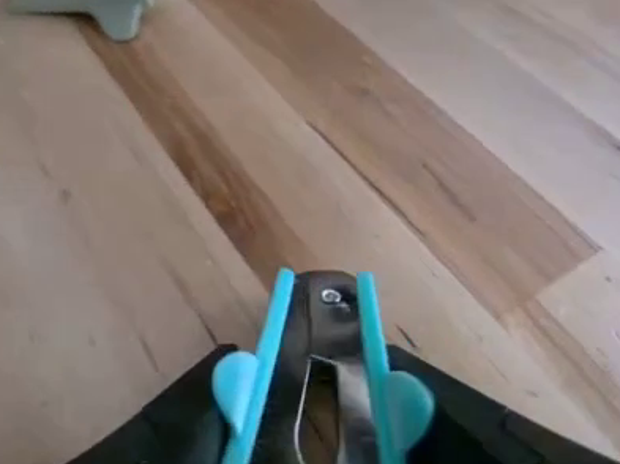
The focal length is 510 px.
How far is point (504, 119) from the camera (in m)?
0.153
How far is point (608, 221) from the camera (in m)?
0.135
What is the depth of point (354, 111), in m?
0.149
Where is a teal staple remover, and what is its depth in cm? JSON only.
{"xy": [321, 349], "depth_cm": 9.7}
